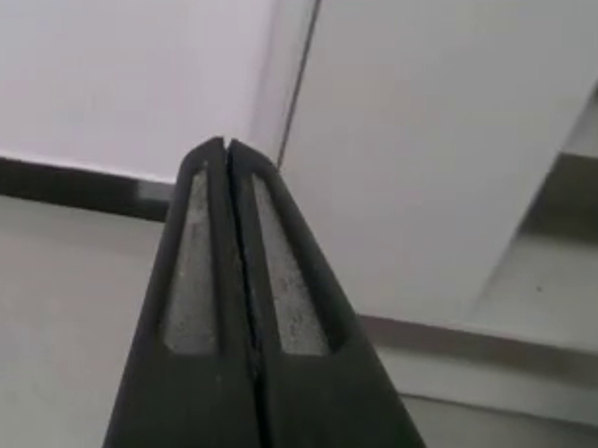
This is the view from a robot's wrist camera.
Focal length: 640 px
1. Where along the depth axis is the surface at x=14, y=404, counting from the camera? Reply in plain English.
Approximately 0.60 m.
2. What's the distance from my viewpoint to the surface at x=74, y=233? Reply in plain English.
Somewhere near 0.76 m.
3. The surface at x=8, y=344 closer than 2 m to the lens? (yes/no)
yes
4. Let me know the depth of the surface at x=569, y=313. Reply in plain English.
It's roughly 0.72 m from the lens.
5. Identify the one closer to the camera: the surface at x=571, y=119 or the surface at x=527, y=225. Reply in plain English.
The surface at x=571, y=119.
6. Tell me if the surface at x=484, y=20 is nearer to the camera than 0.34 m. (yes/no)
no
